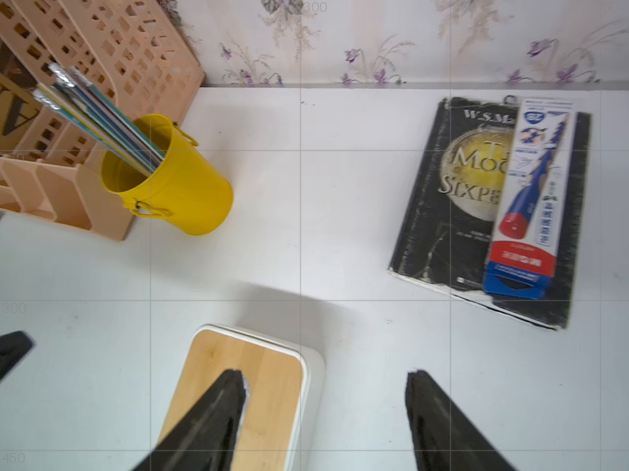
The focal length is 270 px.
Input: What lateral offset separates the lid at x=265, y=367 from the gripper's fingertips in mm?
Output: 48mm left
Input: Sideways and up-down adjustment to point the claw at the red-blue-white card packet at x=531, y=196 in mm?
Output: 199mm right, 6mm up
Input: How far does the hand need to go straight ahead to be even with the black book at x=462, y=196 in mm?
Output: 210mm
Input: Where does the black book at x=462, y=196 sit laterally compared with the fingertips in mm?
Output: 152mm right
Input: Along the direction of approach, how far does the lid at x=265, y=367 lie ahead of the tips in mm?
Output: 93mm
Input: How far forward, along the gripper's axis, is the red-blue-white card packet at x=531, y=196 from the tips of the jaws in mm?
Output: 178mm
